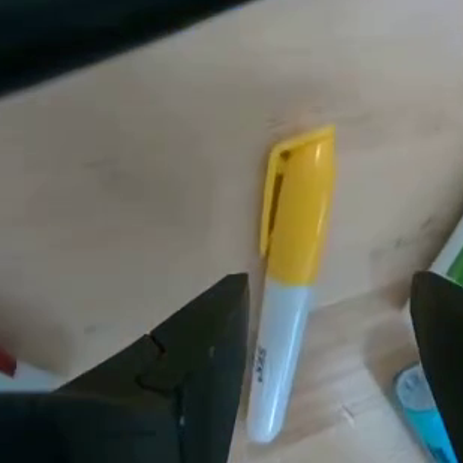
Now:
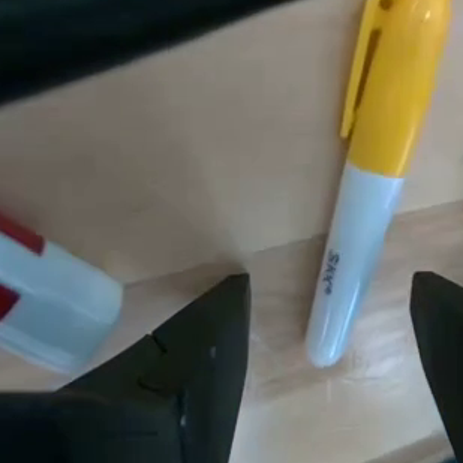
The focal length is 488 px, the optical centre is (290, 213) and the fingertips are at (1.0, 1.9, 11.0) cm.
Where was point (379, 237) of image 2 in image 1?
[302, 329]
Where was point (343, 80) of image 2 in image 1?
[257, 213]
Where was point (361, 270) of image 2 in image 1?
[287, 360]
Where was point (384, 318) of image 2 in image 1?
[316, 395]
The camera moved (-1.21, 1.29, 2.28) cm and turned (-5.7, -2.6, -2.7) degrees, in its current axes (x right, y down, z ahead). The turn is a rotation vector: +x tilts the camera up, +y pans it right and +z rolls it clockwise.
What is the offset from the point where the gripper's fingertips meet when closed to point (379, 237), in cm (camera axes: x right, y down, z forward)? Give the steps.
In image 1: (302, 329)
Lens distortion: small
With the camera's turn undone = (302, 329) rotated by (5.7, 2.6, 2.7) degrees = (320, 280)
Disparity in x = 320 − 379 = -59 px
Pixels from centre = 320 − 290 = 30 px
Depth = (focal length × move right − pixels from centre × move ahead) / disparity = (488 × (-1.21) − 30 × 2.28) / (-59) = (-590.48 − 68.4) / (-59) = -658.88 / (-59) = 11.2 cm
Right of the camera = (x − centre x) × depth / focal length = (379 − 290) × 11.2 / 488 = 2.0 cm
Down from the camera = (y − centre y) × depth / focal length = (237 − 213) × 11.2 / 488 = 0.6 cm
From the fingertips = (right, down, depth) − fingertips = (2.0, 0.6, 11.2) − (1.0, 1.9, 11.0) = (1.0, -1.3, 0.2) cm
Would closing now pinch that exact spot? maybe
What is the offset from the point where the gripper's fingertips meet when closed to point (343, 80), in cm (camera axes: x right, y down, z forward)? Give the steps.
In image 1: (257, 213)
Lens distortion: small
With the camera's turn undone = (257, 213) rotated by (5.7, 2.6, 2.7) degrees = (280, 163)
Disparity in y = 163 − 80 = 83 px
Pixels from centre = 163 − 213 = -50 px
Depth = (focal length × move down − pixels from centre × move ahead) / disparity = (488 × 1.29 − (-50) × 2.28) / 83 = (629.52 − (-114)) / 83 = 743.52 / 83 = 9.0 cm
Right of the camera = (x − centre x) × depth / focal length = (343 − 290) × 9.0 / 488 = 1.0 cm
Down from the camera = (y − centre y) × depth / focal length = (80 − 213) × 9.0 / 488 = -2.5 cm
From the fingertips = (right, down, depth) − fingertips = (1.0, -2.5, 9.0) − (1.0, 1.9, 11.0) = (0.0, -4.4, -2.0) cm
Would closing now pinch that exact spot? no
